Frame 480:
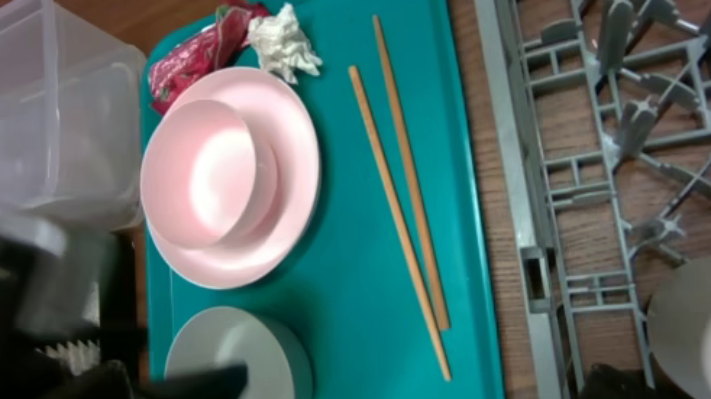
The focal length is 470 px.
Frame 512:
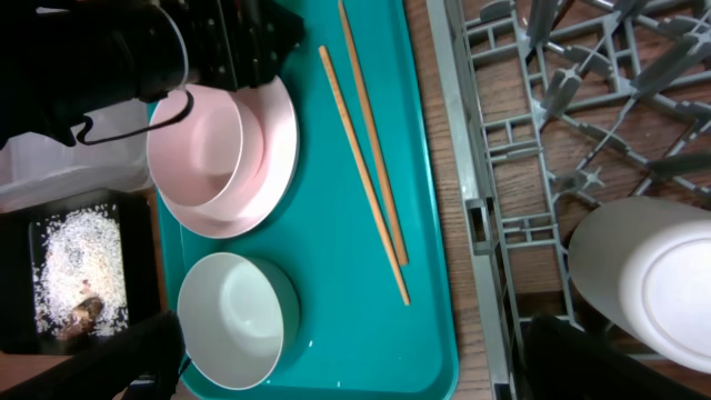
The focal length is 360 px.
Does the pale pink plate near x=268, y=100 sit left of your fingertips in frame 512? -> yes
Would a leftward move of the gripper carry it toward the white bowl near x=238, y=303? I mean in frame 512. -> yes
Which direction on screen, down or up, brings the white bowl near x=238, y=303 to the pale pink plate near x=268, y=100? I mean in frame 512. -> up
